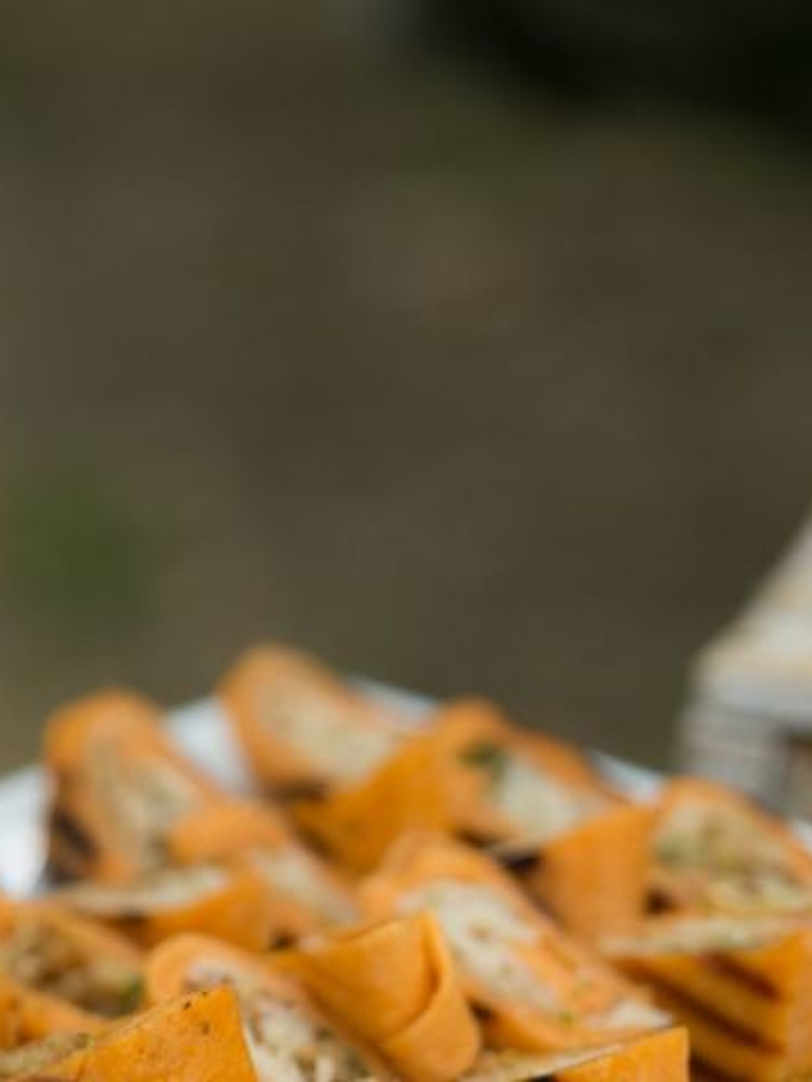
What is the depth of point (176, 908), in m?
0.531
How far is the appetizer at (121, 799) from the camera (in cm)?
60.1
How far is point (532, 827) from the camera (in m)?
0.585
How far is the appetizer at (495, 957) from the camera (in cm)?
51.6
